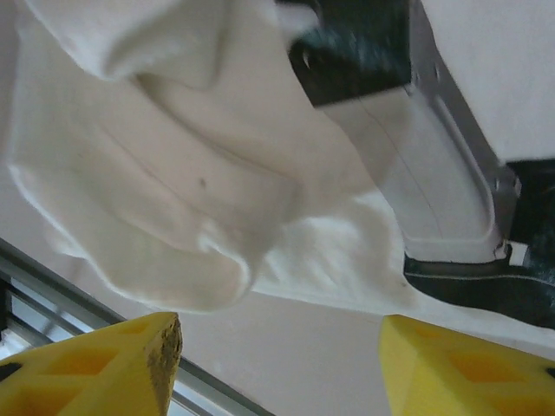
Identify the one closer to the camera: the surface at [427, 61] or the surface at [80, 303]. Between the surface at [427, 61] and the surface at [80, 303], the lens is nearest to the surface at [427, 61].
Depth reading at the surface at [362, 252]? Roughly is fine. Looking through the camera, the surface at [362, 252] is about 150 mm away.
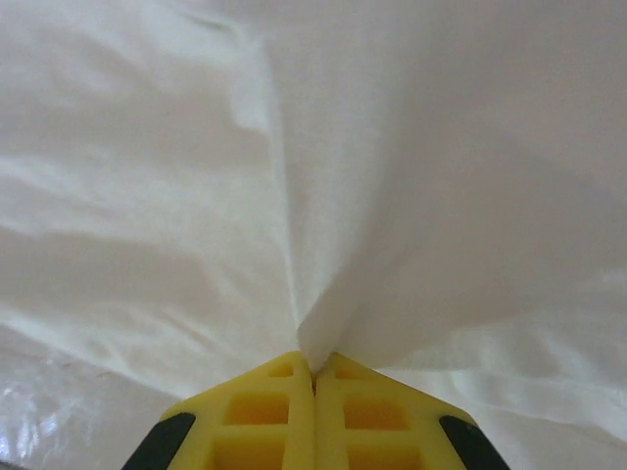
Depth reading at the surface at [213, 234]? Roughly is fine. Looking through the camera, the surface at [213, 234] is about 119 mm away.
